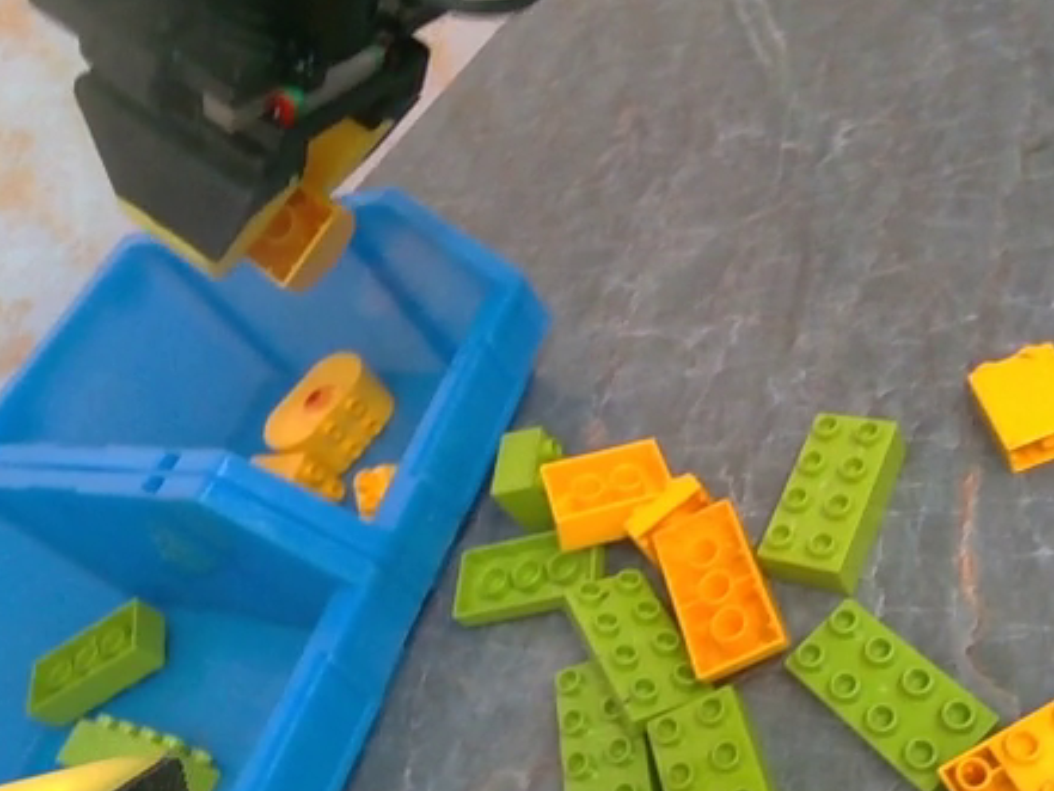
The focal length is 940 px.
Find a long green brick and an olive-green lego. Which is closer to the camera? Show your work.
Long green brick: at (825, 524), depth ≈ 32.9 cm
Olive-green lego: at (911, 710), depth ≈ 28.7 cm
Depths: 28.7 < 32.9
Closer: olive-green lego
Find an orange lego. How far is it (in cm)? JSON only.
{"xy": [1033, 787], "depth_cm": 25.2}
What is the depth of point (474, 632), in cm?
39.2
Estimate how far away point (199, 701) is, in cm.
43.2
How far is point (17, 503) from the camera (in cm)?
41.3
